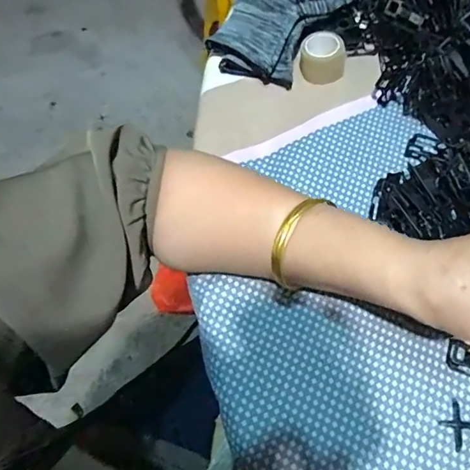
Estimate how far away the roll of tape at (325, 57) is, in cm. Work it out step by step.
Endpoints: (322, 31), (322, 84)
True span ~ 4.6 cm
Apparent span = 84 - 31 = 53 px
Focal length ~ 450 px
Depth = focal length * true span / apparent span = 450 * 4.6 / 53 = 39.1 cm
